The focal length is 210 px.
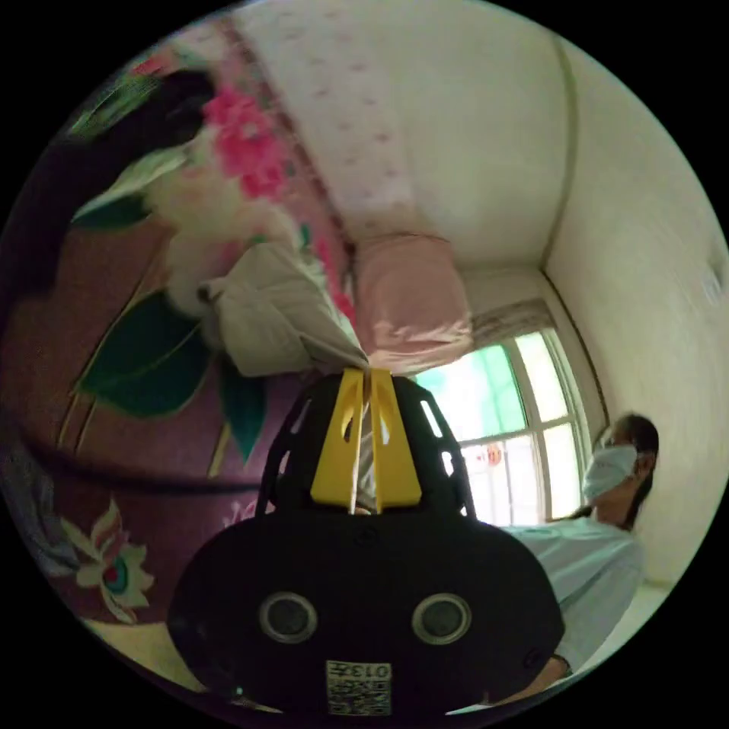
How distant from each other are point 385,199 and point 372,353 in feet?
3.829

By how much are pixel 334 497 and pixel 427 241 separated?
1961mm

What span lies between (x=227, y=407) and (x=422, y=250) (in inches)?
68.71

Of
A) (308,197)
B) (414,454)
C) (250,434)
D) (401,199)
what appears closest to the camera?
(414,454)

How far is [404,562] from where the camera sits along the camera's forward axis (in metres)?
0.038

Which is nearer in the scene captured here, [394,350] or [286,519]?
[286,519]

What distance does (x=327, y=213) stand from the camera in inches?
44.94

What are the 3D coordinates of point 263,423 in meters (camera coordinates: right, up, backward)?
(-0.189, -0.109, -0.368)

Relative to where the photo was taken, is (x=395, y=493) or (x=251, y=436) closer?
(x=395, y=493)

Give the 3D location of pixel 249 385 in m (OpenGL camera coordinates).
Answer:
(-0.208, -0.036, -0.353)

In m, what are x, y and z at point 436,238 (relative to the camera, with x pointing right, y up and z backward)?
(0.628, 1.110, -1.632)

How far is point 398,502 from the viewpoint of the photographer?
0.059 metres

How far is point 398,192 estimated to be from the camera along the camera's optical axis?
1280mm

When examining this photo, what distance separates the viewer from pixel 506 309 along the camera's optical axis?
5.579ft

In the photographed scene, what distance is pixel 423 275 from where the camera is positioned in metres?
1.493

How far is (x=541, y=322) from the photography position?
5.140 ft

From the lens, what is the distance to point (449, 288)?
1480 mm

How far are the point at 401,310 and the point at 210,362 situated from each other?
130.3 centimetres

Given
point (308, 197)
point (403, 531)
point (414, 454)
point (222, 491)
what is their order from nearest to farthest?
point (403, 531)
point (414, 454)
point (222, 491)
point (308, 197)

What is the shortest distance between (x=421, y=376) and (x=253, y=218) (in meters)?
1.673

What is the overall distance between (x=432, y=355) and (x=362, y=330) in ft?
1.870

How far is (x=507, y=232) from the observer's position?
1.507 meters

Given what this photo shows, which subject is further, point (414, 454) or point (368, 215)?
point (368, 215)
